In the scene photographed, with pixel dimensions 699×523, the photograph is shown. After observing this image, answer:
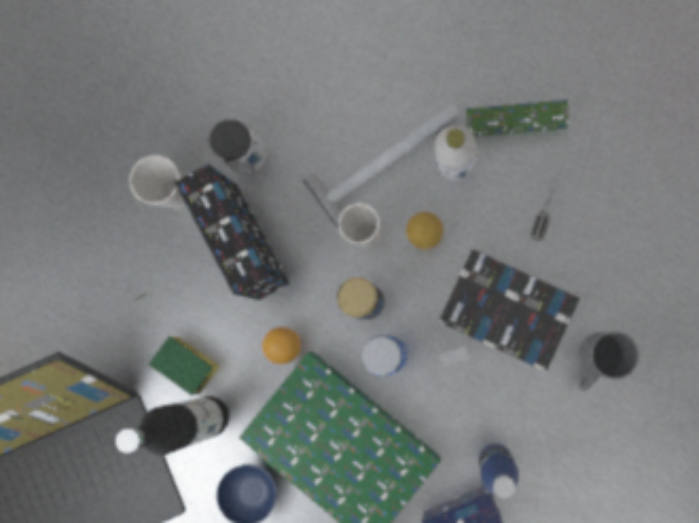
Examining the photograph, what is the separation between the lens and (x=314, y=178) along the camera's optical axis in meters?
1.250

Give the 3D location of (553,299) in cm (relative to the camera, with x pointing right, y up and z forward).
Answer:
(35.6, -6.6, 115.4)

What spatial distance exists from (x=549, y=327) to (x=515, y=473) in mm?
271

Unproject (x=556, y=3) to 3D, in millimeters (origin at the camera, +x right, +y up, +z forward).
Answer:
(381, 475, 1245)

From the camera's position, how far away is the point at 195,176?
3.782ft

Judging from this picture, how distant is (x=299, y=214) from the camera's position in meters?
1.272

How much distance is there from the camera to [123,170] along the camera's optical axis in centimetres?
133.4

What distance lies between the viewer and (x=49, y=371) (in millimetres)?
1119

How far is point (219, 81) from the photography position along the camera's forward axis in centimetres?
132.7

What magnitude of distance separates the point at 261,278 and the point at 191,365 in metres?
0.233

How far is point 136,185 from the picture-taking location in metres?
1.236

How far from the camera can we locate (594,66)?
122.0 centimetres

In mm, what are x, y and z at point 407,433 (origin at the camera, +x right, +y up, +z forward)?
(100, -294, 1154)

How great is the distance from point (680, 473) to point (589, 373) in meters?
0.240

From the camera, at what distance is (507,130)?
120.8cm
